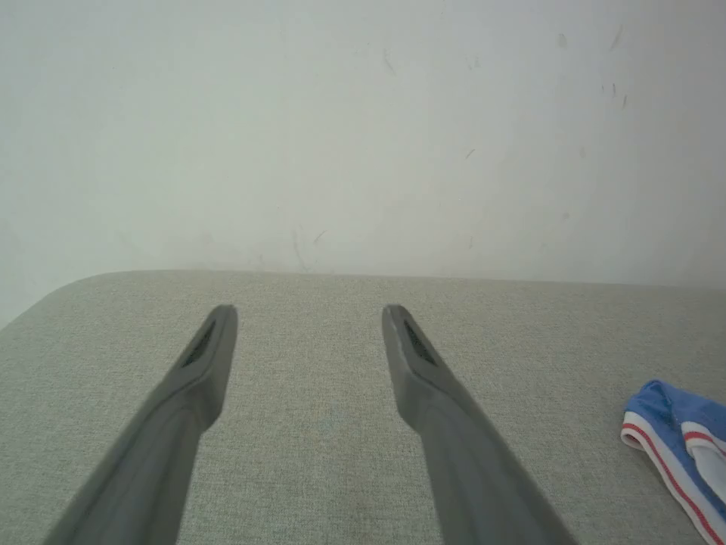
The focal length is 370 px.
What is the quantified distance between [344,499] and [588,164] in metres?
0.518

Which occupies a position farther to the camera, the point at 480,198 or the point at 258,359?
the point at 480,198

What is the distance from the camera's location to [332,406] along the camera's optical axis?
0.255 metres

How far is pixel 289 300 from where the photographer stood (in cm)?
39.0

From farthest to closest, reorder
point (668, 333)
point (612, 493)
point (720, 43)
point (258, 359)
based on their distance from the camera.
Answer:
point (720, 43) → point (668, 333) → point (258, 359) → point (612, 493)

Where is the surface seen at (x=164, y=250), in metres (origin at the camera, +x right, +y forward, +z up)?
(-0.326, 0.583, 0.036)

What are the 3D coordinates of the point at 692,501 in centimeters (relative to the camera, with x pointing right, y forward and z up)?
(17.7, 21.1, -12.3)

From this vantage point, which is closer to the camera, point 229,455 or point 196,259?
point 229,455

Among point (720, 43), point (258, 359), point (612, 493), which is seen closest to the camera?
point (612, 493)

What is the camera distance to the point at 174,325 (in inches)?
13.24

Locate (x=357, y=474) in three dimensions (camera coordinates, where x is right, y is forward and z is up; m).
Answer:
(-0.004, 0.215, -0.115)

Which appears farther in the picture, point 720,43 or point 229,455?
point 720,43

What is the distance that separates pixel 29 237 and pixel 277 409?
24.24 inches

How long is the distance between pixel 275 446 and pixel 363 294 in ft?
0.667

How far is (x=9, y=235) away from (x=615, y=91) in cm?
92.7

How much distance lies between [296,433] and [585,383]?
0.211m

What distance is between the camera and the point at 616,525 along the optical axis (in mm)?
200

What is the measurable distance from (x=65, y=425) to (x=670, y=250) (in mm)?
764

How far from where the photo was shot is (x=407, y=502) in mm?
204

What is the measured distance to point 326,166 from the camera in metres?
0.515

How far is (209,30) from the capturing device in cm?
42.5

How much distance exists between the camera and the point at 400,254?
59.1 centimetres

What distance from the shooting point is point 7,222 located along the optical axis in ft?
1.803
